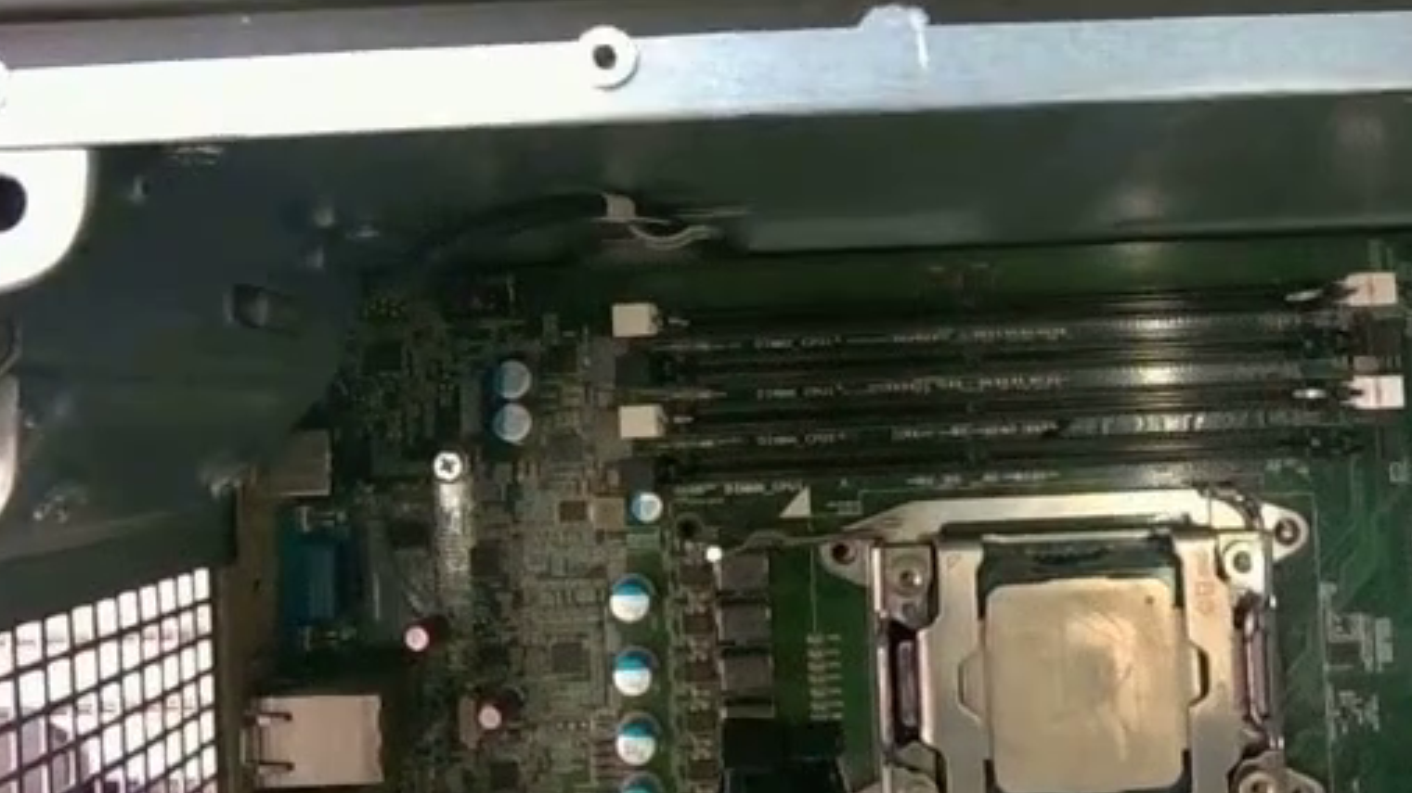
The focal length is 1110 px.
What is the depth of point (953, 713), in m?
0.224
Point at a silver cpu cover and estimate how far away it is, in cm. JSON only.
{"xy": [1076, 655], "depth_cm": 22.3}
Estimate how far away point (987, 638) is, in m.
0.224
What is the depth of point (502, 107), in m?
0.087
